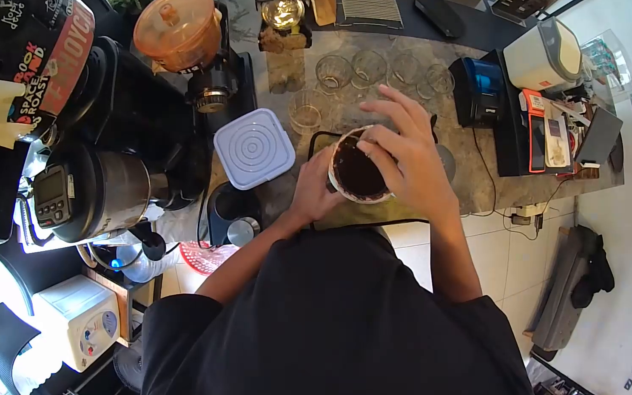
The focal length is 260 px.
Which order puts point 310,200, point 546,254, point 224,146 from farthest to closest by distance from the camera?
point 546,254 > point 310,200 > point 224,146

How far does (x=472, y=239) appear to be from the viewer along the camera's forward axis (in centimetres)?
164.2

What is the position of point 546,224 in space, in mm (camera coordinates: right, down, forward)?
(2077, 244, 1661)

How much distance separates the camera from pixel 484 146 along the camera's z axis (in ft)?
2.003

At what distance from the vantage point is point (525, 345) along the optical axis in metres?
1.803

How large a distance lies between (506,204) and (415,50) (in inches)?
20.21

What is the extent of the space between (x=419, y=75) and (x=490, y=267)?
5.843 feet

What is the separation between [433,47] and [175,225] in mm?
822

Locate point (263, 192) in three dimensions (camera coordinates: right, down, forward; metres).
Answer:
(-0.114, -0.011, 0.563)

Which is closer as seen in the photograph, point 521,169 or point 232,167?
point 232,167

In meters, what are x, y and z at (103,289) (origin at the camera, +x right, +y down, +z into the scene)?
(-1.061, 0.462, 0.922)

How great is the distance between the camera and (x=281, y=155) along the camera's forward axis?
1.266 ft

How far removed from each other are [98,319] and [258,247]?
1.142 metres

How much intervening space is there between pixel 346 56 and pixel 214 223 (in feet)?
1.658

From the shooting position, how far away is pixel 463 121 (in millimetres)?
587

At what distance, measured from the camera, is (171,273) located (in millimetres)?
1433

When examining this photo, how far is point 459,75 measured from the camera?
0.559 meters

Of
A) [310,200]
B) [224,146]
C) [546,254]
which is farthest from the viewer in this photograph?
[546,254]

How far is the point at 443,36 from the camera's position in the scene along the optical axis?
579 mm

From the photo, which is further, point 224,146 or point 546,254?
point 546,254

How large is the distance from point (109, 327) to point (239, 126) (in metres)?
1.279

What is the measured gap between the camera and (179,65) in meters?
0.257
